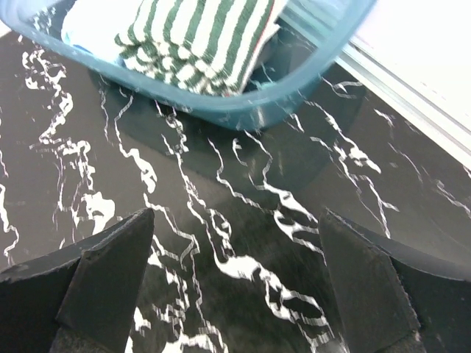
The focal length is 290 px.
1. Ignoring left-right and up-down, how far ahead of the fingers along the gripper's pointing direction is the cloth at pixel 90,27? Measure in cm. Digits only.
20.3
2. Estimate how far the cloth at pixel 90,27 sits to the left or right of the gripper tips. Measure in cm.
left 13.7
3. Range to the striped towel at pixel 199,45? Measure in cm. Digits only.
19.9
